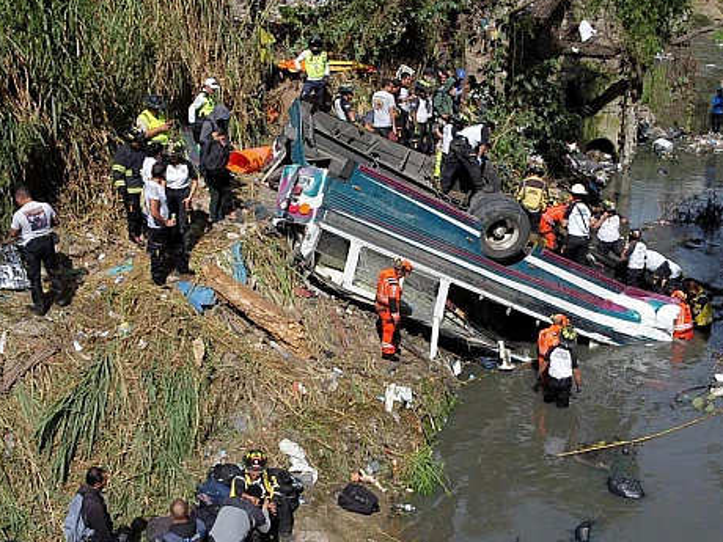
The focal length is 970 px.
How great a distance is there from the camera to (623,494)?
379 inches

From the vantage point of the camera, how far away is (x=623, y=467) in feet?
33.3

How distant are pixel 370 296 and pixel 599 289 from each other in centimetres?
307

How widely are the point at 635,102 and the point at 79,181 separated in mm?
13991

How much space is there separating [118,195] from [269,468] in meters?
4.71

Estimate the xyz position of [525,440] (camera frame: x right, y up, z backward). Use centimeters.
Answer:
(182, -188, -1072)

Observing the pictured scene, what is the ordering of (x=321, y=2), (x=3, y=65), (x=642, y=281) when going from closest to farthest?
(x=3, y=65) < (x=642, y=281) < (x=321, y=2)

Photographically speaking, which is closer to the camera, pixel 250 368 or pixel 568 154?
pixel 250 368

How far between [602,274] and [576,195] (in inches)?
43.9

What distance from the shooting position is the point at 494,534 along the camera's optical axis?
9123 millimetres

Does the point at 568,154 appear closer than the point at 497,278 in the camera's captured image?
No

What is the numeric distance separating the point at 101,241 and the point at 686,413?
7271 mm

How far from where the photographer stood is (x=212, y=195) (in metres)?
12.1

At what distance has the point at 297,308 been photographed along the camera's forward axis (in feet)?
37.0

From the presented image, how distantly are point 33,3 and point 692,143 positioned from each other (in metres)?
19.1

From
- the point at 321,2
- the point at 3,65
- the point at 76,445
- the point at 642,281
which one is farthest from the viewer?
the point at 321,2

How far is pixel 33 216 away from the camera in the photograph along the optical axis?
31.8 feet

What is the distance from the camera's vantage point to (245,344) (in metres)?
10.5

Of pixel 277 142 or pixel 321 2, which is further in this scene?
pixel 321 2

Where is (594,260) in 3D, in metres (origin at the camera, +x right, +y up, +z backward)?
(3.31, 0.16, -13.66)

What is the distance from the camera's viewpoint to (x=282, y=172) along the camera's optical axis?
1264 centimetres

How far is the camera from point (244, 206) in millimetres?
12807

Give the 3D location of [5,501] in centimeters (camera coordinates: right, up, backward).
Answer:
(-312, -203, -859)
